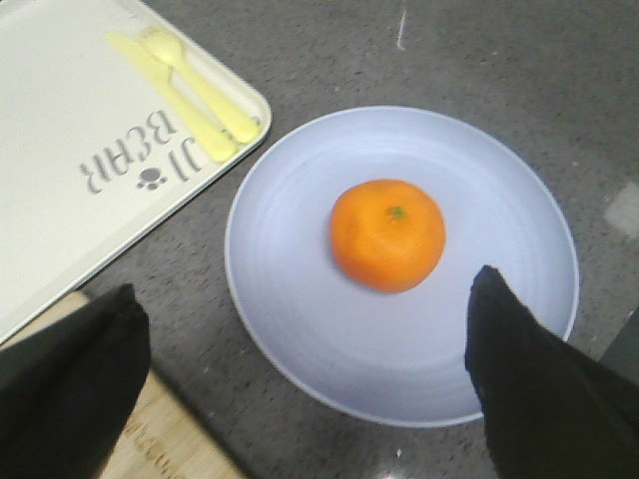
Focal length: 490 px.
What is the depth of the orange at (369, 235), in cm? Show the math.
Actual span ≈ 7.0 cm
Opposite edges: (329, 235), (444, 235)
Apparent span = 444 - 329 = 115 px
Depth = focal length * actual span / apparent span = 490 * 7.0 / 115 = 29.8 cm
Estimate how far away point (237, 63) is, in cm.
42.5
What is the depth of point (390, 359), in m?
0.304
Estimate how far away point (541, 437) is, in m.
0.081
